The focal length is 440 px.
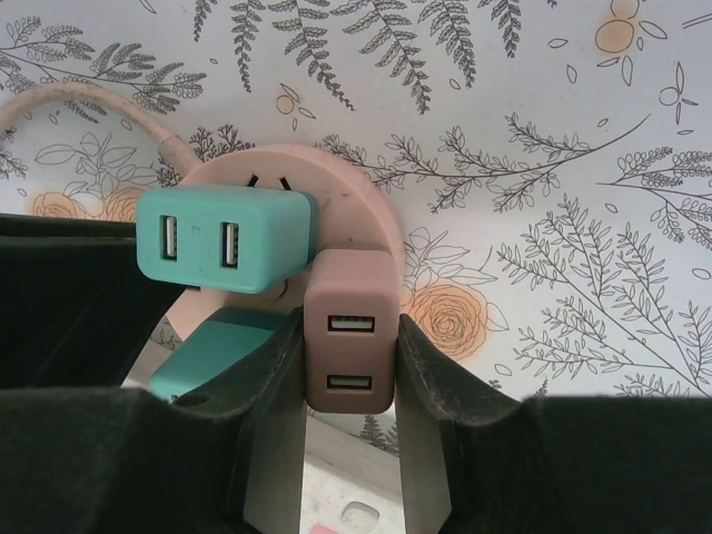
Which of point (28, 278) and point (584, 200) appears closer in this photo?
point (28, 278)

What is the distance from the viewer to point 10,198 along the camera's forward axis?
8.16 inches

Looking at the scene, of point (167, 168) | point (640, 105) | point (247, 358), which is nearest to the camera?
point (247, 358)

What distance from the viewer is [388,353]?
11.7 cm

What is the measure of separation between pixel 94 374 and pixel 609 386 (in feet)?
0.681

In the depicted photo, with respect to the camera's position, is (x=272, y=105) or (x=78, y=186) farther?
(x=78, y=186)

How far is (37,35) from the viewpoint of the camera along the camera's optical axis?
18.3 centimetres

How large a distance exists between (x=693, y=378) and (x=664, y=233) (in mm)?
70

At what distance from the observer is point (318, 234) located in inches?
6.37

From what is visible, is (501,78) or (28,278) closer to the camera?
(28,278)

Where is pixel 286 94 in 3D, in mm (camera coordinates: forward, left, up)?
(178, 29, 70)

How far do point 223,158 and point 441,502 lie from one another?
0.153 metres

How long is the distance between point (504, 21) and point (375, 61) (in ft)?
0.162

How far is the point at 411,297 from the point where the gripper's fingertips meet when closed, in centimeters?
5.5

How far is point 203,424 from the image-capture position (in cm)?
3.3

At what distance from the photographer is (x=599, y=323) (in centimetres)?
19.0

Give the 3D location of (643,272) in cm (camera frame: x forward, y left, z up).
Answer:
(18.1, -11.9, -0.3)

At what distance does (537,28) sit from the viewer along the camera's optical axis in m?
0.160

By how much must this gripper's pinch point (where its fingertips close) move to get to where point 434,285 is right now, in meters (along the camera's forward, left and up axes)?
(0.045, -0.036, 0.010)

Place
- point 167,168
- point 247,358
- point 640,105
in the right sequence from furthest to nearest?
point 167,168
point 640,105
point 247,358

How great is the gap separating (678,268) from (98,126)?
25.5 cm

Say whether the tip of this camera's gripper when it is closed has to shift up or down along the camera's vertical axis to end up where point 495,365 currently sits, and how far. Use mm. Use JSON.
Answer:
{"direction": "down", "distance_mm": 27}

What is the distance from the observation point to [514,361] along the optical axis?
0.658ft

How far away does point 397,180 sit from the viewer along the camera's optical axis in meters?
0.183

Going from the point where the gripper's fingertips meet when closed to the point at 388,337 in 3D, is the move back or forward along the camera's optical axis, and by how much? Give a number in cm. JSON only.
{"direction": "back", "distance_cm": 2.6}

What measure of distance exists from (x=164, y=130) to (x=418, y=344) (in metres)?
0.148

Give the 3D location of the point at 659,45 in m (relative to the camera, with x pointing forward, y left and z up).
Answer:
(0.157, -0.109, 0.080)
